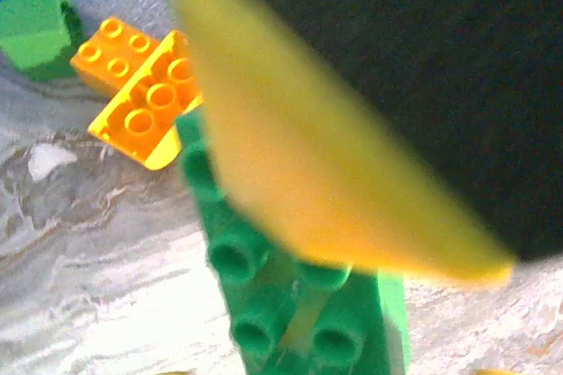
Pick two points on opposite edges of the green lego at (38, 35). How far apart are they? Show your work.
Actual span ≈ 3.9 cm
Endpoints: (5, 52), (77, 16)
Apparent span = sqrt((77 - 5)^2 + (52 - 16)^2) = 80 px
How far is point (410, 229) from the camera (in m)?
0.037
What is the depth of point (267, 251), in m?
0.069
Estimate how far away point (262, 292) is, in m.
0.077
